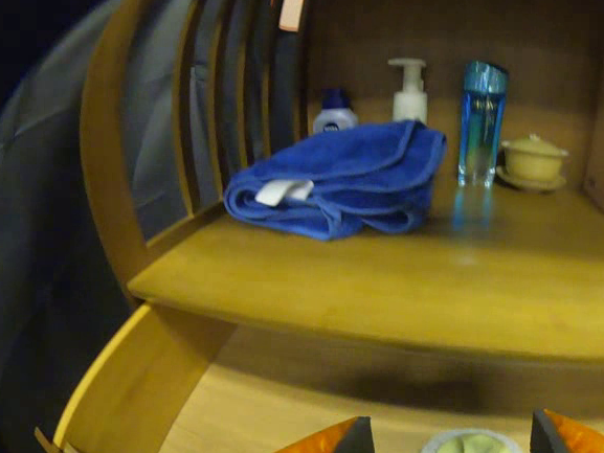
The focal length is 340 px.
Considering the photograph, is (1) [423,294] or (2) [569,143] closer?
(1) [423,294]

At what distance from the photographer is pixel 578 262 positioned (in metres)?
0.203

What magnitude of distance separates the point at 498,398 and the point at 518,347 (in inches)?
5.16

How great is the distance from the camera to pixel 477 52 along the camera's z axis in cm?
40.2

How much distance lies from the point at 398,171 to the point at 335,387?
22.9cm

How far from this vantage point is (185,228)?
359 mm

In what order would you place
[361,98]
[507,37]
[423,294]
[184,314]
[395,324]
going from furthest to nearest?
[361,98] → [507,37] → [184,314] → [423,294] → [395,324]

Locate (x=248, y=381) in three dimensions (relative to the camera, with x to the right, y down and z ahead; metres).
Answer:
(-0.065, 0.164, 0.306)

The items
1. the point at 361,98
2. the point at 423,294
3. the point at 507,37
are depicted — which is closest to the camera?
the point at 423,294

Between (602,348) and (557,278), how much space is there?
0.082 m

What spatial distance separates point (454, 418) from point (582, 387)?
5.05 inches

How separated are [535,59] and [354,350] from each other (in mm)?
509

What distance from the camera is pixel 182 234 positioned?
0.354 meters

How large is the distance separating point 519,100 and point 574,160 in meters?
0.135

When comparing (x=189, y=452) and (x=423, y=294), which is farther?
(x=189, y=452)

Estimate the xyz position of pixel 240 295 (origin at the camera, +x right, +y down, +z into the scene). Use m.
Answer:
(-0.046, 0.052, 0.238)

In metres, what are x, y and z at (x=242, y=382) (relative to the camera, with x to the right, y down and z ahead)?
(-0.072, 0.165, 0.306)

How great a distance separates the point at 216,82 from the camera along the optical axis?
36.9cm

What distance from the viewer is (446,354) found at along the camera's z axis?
15.5 centimetres

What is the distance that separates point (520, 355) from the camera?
5.29 inches

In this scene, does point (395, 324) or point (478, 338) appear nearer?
point (478, 338)

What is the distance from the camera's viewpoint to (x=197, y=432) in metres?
0.258

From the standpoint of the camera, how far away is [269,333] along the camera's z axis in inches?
14.41
